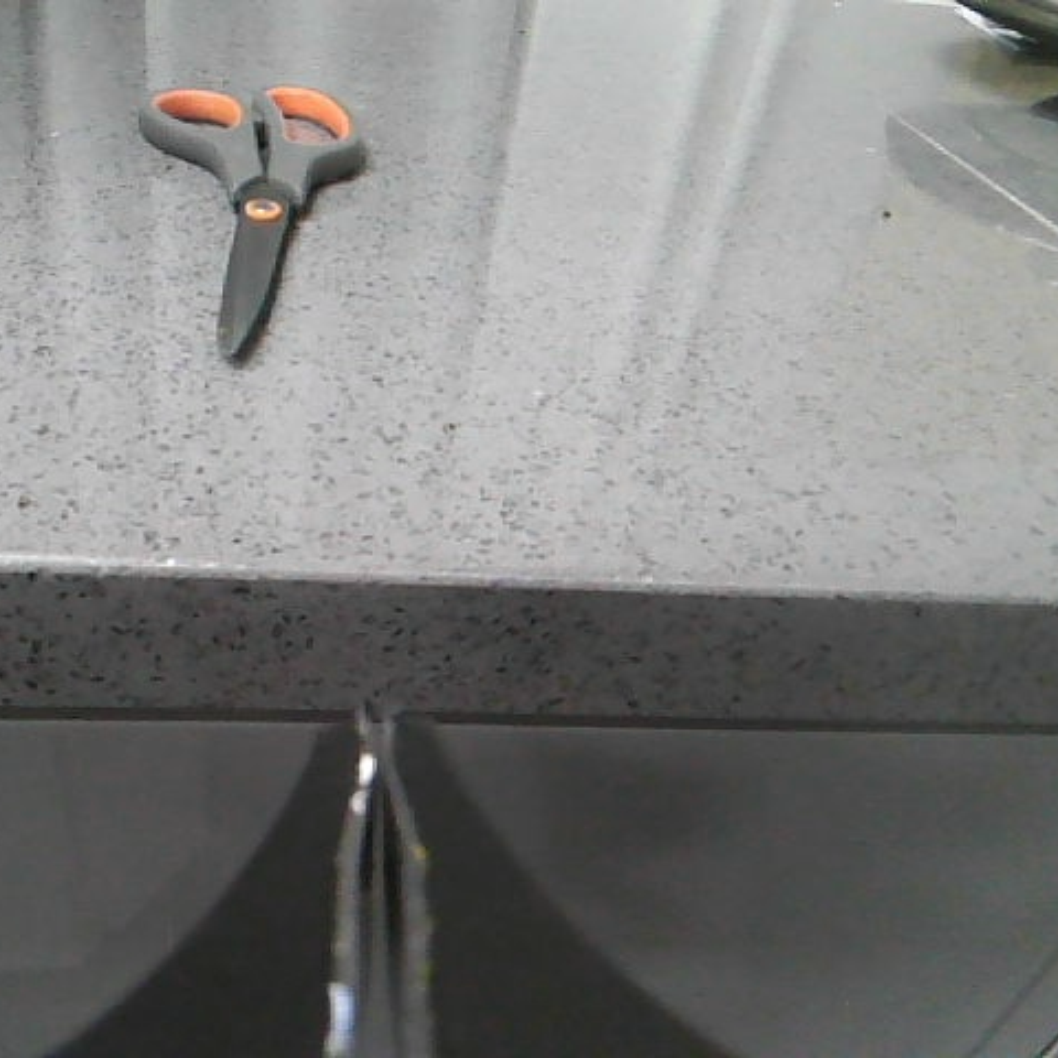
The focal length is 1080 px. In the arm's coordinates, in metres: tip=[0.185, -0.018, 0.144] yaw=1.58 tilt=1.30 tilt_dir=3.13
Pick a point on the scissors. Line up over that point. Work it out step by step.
Scissors: at (252, 179)
Where the gripper would land: (367, 1007)
Gap right in the picture ≈ -0.036 m
Gap up in the picture ≈ 0.265 m
Picture right, in the arm's axes = (cos(yaw), sin(yaw)) = (cos(1.58), sin(1.58)) = (-0.009, 1.000)
Picture up, in the arm's axes = (-sin(yaw), cos(yaw)) = (-1.000, -0.009)
Move = gap right · picture right + gap up · picture up = -0.036 · (-0.009, 1.000) + 0.265 · (-1.000, -0.009) = (-0.265, -0.038) m
Target = tip + move = (0.185, -0.018) + (-0.265, -0.038) = (-0.080, -0.056) m
Distance to move = √((-0.265)² + (-0.038)²) = 0.268 m
Lined up before the move (within 0.02 m)? 0.268 ≥ 0.02, so no
